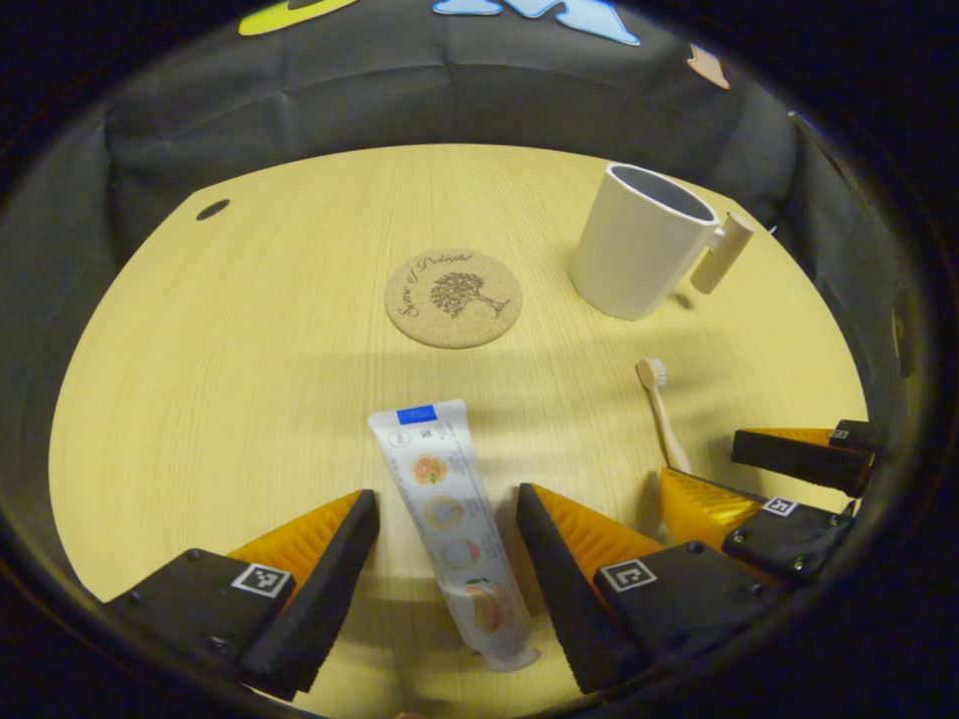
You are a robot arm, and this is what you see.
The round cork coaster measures 97 mm across.
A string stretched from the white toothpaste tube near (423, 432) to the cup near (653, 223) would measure 191 mm.
